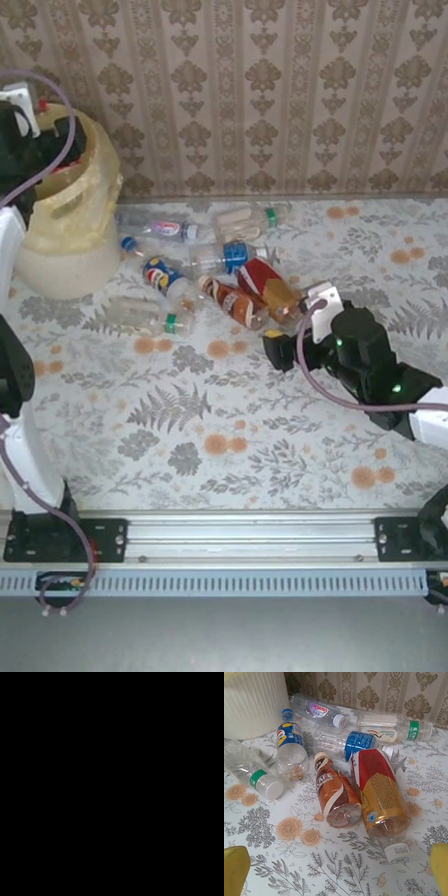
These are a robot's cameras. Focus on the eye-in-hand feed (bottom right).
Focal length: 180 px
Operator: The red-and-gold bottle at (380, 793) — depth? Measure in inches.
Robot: 10.1 inches
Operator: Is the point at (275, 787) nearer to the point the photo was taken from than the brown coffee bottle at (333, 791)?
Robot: no
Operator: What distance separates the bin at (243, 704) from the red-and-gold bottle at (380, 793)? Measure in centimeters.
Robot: 35.7 centimeters
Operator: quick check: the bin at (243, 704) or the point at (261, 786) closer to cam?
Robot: the point at (261, 786)
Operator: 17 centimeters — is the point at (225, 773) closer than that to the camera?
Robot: no
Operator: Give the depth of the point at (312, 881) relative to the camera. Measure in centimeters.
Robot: 24.8 centimeters
